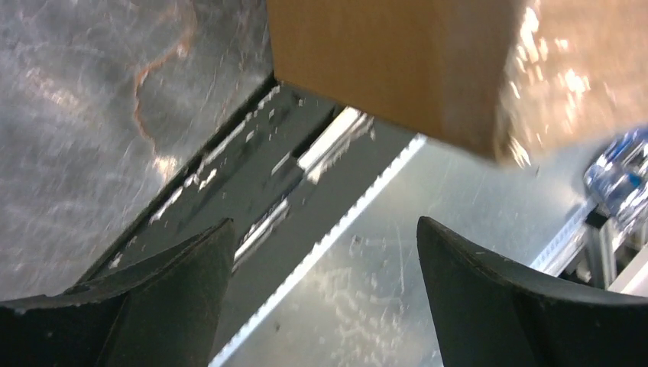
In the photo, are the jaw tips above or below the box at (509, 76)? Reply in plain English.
In the photo, the jaw tips are below the box at (509, 76).
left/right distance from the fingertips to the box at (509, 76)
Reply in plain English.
Lining my fingers up with the box takes a sideways move of 4.1cm right.
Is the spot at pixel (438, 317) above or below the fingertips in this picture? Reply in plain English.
In the picture, the spot at pixel (438, 317) is below the fingertips.
